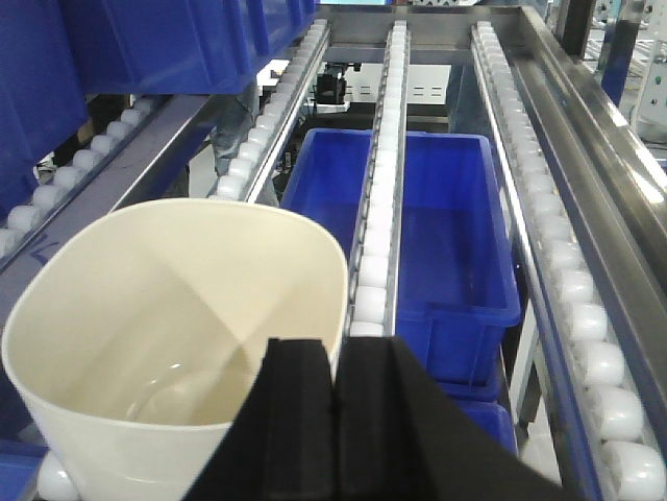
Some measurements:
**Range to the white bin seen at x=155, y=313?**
289 mm

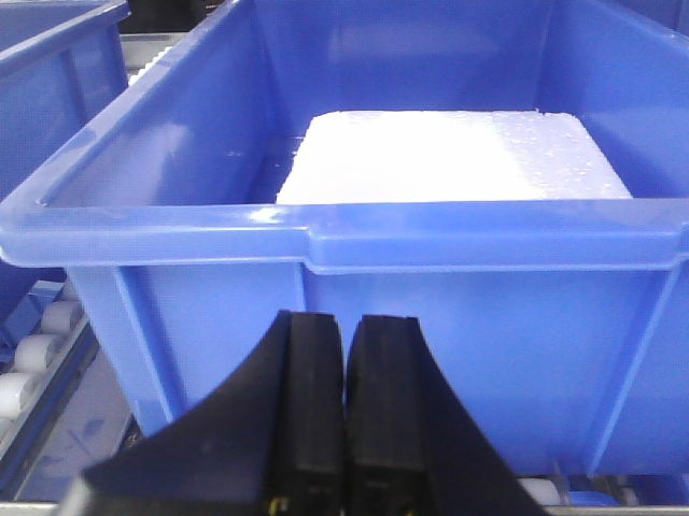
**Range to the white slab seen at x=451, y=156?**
414 mm

